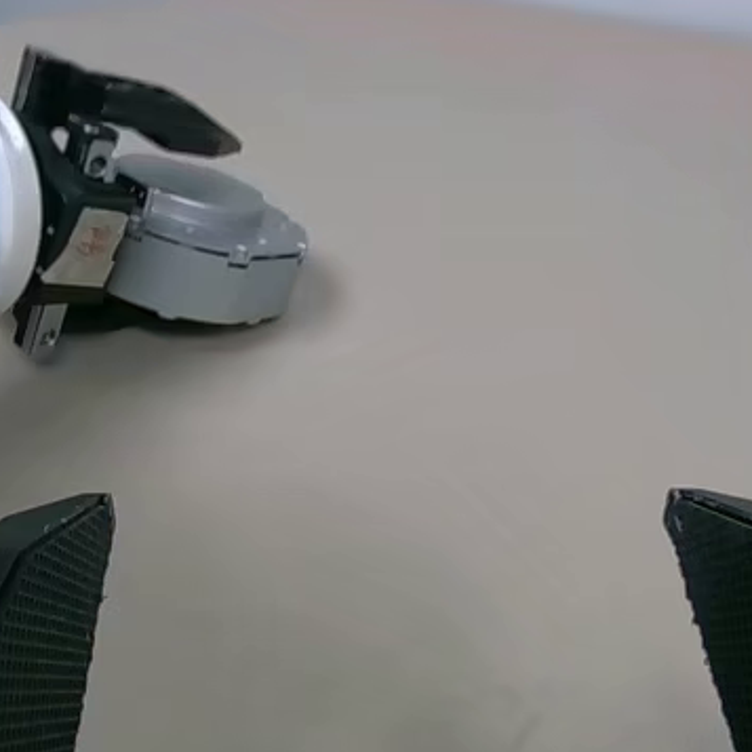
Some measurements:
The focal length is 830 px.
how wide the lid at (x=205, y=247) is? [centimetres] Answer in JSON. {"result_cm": 6.0}
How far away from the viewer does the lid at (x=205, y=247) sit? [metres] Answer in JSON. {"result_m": 0.260}
